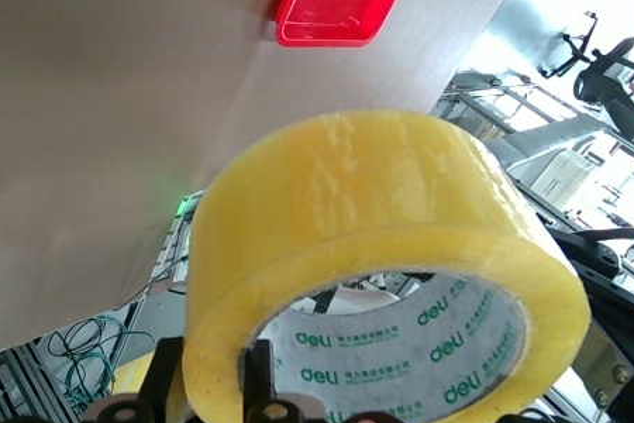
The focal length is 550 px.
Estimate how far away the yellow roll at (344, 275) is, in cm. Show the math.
True size ≈ 9.6 cm
Edge pixels: (189, 273), (578, 280)
Apparent size = √((578 - 189)² + (280 - 273)²) = 389 px
Depth = focal length · true size / apparent size = 550 · 9.6 / 389 = 13.6 cm
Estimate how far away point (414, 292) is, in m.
0.20
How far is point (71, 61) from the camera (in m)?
0.61
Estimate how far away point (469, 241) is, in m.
0.12
